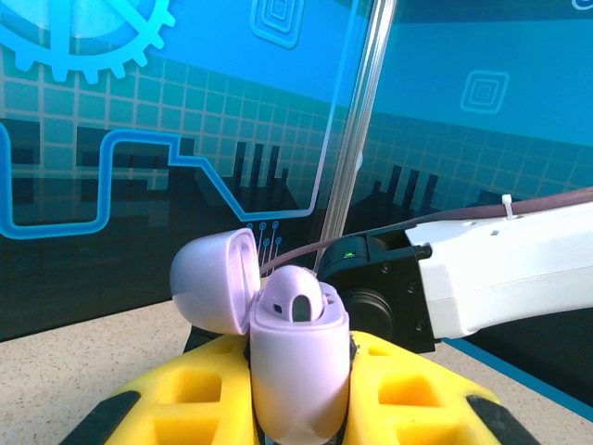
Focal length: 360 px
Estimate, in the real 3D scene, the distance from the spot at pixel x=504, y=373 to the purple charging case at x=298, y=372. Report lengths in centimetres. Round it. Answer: 73 centimetres
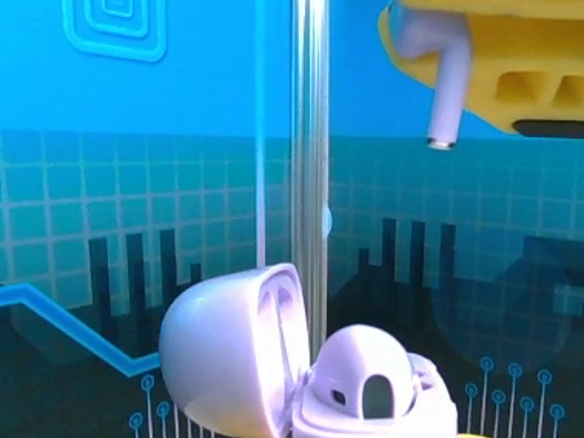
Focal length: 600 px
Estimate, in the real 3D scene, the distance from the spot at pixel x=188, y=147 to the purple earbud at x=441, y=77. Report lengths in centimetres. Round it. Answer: 62 centimetres
